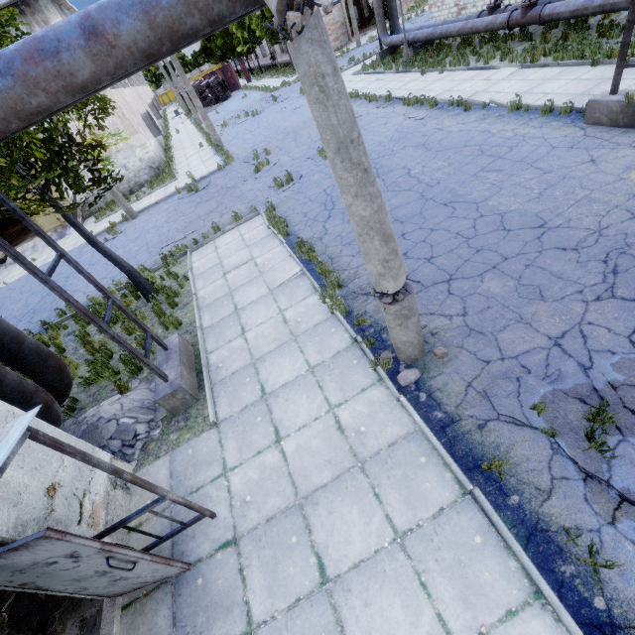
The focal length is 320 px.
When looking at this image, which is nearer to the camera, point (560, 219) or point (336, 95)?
point (336, 95)

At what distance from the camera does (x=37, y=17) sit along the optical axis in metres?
16.8

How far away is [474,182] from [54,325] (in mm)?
14206

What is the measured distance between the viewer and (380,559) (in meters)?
3.72

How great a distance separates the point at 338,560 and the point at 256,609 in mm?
1139

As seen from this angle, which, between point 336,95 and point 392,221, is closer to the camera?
point 336,95

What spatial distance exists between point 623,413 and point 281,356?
5203 mm

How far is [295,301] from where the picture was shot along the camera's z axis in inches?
300

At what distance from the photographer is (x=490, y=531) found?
3.54 meters

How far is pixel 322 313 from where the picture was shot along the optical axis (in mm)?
6988

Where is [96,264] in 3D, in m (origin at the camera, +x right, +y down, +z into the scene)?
(-10.31, -2.48, 14.83)

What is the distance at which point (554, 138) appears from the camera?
846 centimetres

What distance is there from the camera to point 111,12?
3.24 m

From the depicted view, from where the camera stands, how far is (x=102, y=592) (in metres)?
4.12

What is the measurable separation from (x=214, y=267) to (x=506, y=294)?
27.1ft

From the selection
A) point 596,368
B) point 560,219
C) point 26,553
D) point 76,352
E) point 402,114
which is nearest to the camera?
point 26,553

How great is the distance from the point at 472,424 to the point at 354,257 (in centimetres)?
483

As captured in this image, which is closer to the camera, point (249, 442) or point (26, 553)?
point (26, 553)

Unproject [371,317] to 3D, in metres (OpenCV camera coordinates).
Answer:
(1.09, -0.01, 6.39)

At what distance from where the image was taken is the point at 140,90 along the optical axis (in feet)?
137

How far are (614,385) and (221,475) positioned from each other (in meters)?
5.75

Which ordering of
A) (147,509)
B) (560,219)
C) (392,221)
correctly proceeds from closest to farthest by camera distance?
1. (147,509)
2. (560,219)
3. (392,221)

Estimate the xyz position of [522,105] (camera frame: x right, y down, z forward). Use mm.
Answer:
(6574, -6797, 10188)
